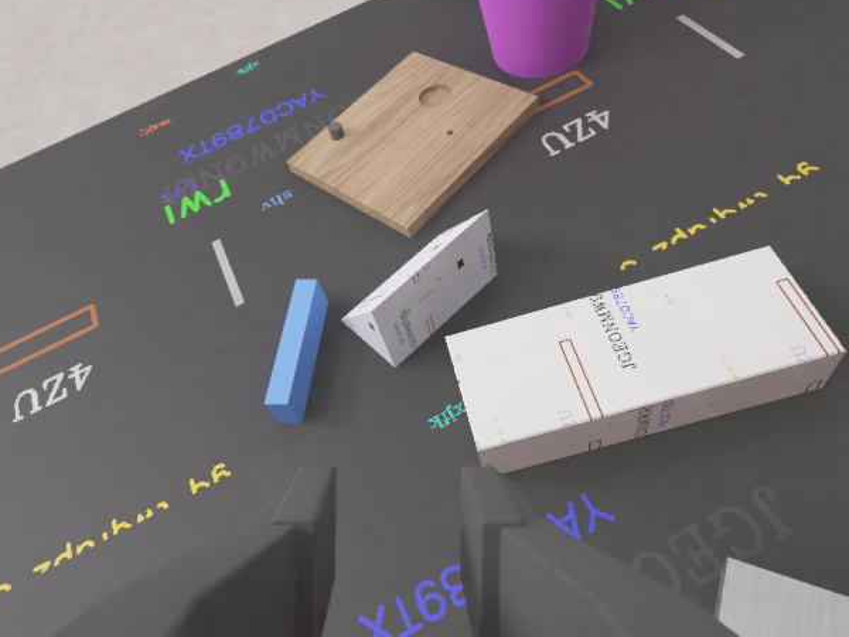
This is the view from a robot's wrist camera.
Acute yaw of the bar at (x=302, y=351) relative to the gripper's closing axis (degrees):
83
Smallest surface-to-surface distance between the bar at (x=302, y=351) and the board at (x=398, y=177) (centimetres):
6.0
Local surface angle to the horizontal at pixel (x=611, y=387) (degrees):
0
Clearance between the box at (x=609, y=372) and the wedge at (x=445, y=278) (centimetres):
2.4
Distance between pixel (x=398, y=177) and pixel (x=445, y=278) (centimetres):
10.3
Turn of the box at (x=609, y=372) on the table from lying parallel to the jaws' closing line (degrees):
12
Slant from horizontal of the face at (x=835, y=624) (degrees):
0
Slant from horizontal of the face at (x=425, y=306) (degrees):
90
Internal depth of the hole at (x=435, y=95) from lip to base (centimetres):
0.5
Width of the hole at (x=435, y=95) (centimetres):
2.3
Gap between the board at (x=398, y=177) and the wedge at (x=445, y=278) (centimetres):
1.2
